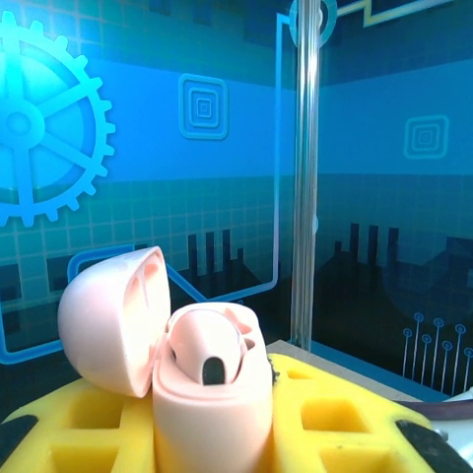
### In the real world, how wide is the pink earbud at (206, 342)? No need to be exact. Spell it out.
fourteen millimetres

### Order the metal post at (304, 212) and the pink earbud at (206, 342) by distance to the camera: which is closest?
the pink earbud

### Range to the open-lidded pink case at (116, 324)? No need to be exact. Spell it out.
sixty-three millimetres

